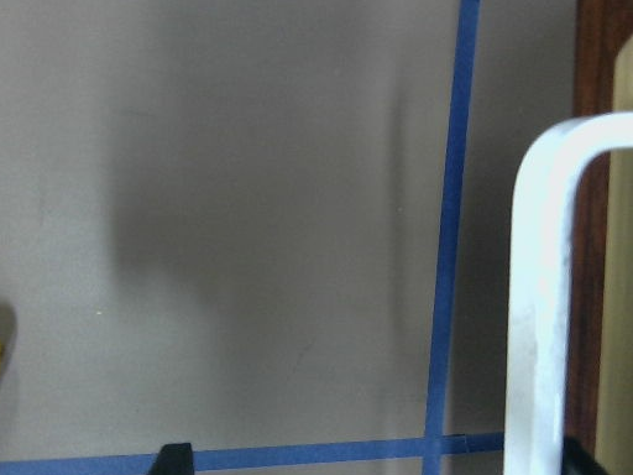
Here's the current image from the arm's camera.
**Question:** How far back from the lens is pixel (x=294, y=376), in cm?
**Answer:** The camera is 27.1 cm from pixel (x=294, y=376).

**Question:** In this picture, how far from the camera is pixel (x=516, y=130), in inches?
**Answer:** Somewhere near 11.2 in.

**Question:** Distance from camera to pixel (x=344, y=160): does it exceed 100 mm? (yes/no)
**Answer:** Yes

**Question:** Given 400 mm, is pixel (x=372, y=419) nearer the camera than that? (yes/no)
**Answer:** Yes

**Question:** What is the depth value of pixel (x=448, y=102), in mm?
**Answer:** Approximately 274 mm.

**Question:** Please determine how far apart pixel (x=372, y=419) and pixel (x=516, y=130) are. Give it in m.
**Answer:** Roughly 0.160 m.

